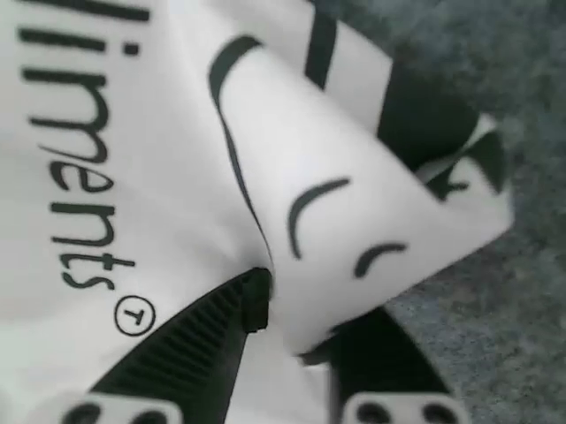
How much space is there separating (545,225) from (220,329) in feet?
0.290

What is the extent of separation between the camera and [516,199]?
0.100 metres

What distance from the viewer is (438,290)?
11.9 centimetres

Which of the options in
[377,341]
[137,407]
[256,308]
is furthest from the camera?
[256,308]

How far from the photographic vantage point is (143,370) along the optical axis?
8.4 centimetres

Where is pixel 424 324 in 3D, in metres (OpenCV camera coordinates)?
(0.042, 0.036, 0.127)

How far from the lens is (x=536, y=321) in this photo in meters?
0.125

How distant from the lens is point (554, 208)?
4.02 inches

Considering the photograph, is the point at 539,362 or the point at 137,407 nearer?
the point at 137,407

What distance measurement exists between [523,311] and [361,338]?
6.1cm

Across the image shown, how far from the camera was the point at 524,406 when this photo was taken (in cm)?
15.1

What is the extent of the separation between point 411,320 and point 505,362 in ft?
0.134

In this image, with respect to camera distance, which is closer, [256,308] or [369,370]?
[369,370]

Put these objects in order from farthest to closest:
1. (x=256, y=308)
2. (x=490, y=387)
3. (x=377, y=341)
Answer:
(x=490, y=387) > (x=256, y=308) > (x=377, y=341)

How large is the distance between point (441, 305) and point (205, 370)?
73 mm

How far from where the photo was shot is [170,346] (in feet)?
0.300

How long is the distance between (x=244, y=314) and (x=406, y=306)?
4.9 centimetres

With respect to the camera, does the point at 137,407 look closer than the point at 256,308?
Yes

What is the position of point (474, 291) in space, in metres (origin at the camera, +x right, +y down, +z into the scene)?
(0.054, 0.023, 0.119)

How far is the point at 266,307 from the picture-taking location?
0.392ft

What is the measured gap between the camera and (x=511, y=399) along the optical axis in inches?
5.86

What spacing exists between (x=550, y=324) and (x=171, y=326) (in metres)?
0.115

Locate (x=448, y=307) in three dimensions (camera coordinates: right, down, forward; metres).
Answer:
(0.048, 0.029, 0.123)
